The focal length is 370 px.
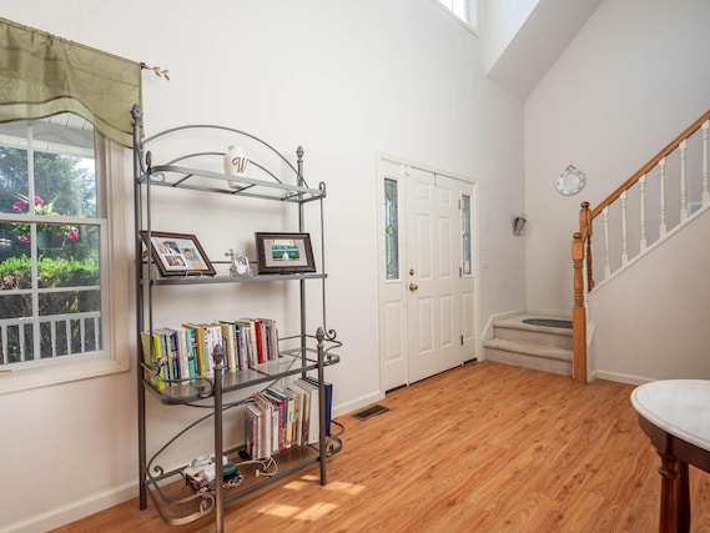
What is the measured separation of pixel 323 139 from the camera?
2851 mm

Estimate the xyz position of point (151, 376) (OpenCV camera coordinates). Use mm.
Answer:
(-996, 538, 1827)

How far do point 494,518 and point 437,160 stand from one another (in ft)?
10.5

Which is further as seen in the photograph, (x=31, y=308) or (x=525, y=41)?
(x=525, y=41)

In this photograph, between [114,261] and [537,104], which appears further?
[537,104]

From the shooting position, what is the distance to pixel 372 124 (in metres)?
3.23

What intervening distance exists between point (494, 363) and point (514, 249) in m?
1.69

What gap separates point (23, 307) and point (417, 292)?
2.92 m

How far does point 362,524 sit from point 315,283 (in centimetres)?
153

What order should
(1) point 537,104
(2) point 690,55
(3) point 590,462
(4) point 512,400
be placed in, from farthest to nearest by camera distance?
(1) point 537,104, (2) point 690,55, (4) point 512,400, (3) point 590,462

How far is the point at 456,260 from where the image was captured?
4.16 metres

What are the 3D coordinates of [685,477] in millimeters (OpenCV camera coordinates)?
(1012, 645, 1119)

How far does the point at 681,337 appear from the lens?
3.26 m

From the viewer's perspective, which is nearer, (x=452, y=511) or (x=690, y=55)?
(x=452, y=511)

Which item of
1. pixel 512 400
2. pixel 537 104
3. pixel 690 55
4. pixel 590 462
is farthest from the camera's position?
pixel 537 104

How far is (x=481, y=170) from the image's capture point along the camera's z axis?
4.52 m

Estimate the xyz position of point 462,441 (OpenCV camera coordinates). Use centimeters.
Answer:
(73, 118, 249)

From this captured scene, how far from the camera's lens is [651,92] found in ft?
14.2

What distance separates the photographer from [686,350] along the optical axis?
10.6 ft

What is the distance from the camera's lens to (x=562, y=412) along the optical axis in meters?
2.89

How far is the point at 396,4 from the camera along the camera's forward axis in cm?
344

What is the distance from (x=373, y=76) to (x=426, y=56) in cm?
91

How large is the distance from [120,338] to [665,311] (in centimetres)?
428
